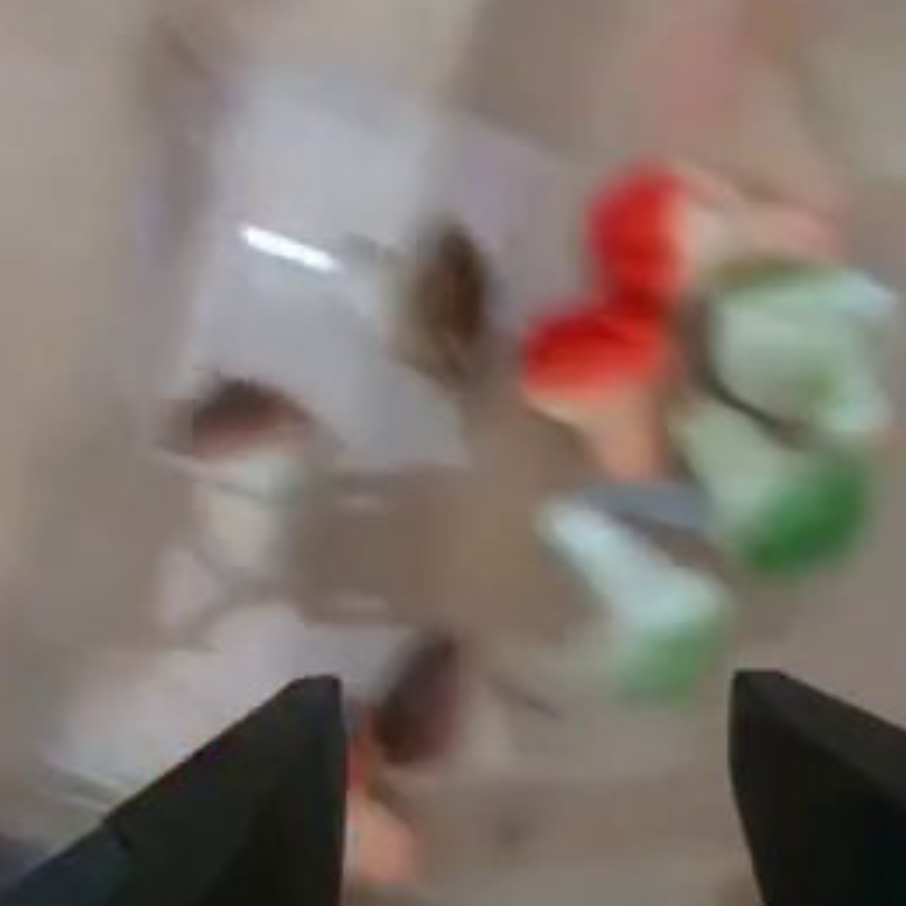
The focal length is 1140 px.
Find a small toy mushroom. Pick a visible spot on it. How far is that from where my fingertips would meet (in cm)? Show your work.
Where the fingertips would meet: pixel (531, 734), depth ≈ 11.0 cm
Small toy mushroom: pixel (599, 351), depth ≈ 19.3 cm
Forward = object depth − fingertip depth = 19.3 − 11.0 = 8.3 cm
Right of the fingertips ≈ 1.9 cm
Down from the fingertips ≈ -5.0 cm
Distance = √(forward² + right² + down²) = √(8.3² + 1.9² + (-5.0)²) = 9.9 cm
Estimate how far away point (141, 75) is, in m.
0.212
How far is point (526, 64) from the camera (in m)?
0.206
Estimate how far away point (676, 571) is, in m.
0.212
